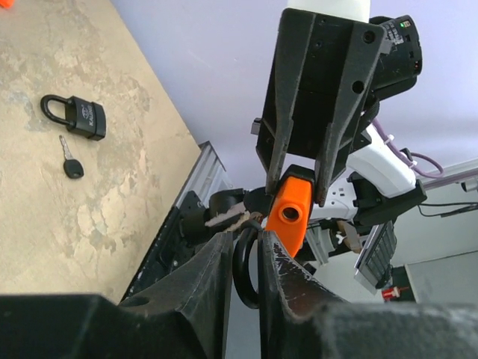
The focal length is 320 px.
**Is the gripper's right side, from the camera's view, the side facing the key located at (72, 166)?**
no

**Suppose a fan blew on the key located at (72, 166) from the side that faces the centre of the picture. Which way would it get pushed, left or right?**
left

